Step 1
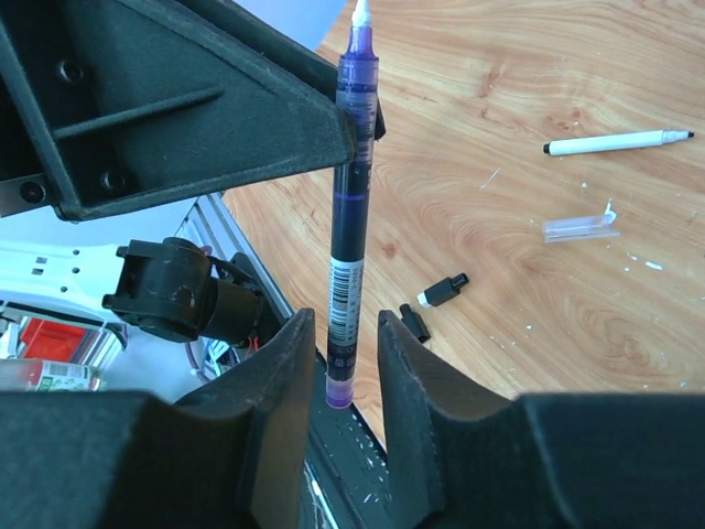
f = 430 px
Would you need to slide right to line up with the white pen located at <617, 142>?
Yes.
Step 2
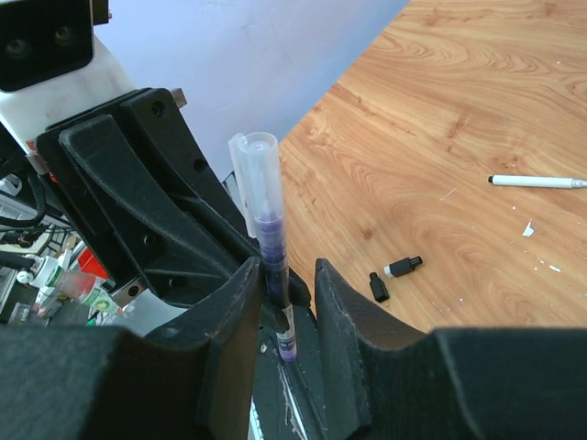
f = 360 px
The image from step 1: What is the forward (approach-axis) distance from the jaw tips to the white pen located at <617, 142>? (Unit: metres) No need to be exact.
0.15
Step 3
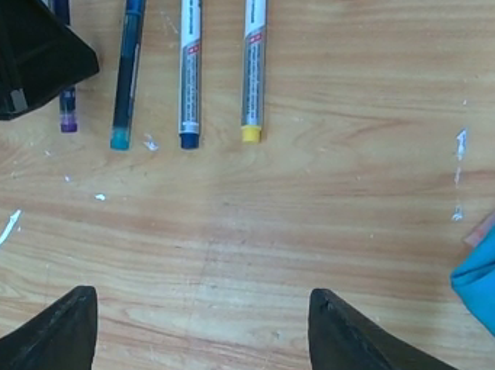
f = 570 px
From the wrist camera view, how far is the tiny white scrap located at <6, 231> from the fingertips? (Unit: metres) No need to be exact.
0.23
